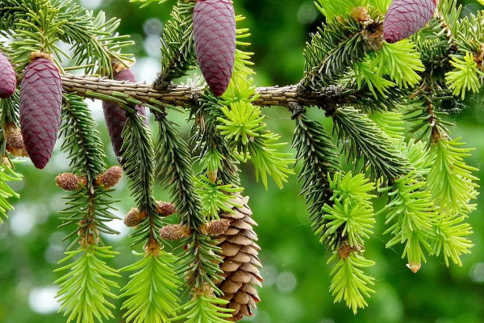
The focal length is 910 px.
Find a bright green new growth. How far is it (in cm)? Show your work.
Location: (351, 280)
Endpoints: (347, 257), (356, 312)
Span in pixels = √((356 − 347)² + (312 − 257)²) = 56 px
Physical span ≈ 3.4 cm
Depth = focal length × physical span / span in pixels = 910 × 3.4 / 56 = 55.2 cm
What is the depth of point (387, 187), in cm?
53.6
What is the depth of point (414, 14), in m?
0.477
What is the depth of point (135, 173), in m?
0.560
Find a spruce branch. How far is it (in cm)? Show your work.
Location: (195, 94)
Endpoints: (62, 84), (350, 98)
Span in pixels = √((350 − 62)² + (98 − 84)²) = 288 px
Physical span ≈ 17.6 cm
Depth = focal length × physical span / span in pixels = 910 × 17.6 / 288 = 55.6 cm
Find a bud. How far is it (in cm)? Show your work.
Location: (175, 232)
Endpoints: (160, 232), (190, 231)
Span in pixels = √((190 − 160)² + (232 − 231)²) = 30 px
Physical span ≈ 1.8 cm
Depth = focal length × physical span / span in pixels = 910 × 1.8 / 30 = 54.6 cm
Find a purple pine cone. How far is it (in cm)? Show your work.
Location: (40, 110)
Endpoints: (39, 168), (42, 58)
Span in pixels = √((42 − 39)² + (168 − 58)²) = 110 px
Physical span ≈ 5.6 cm
Depth = focal length × physical span / span in pixels = 910 × 5.6 / 110 = 46.3 cm
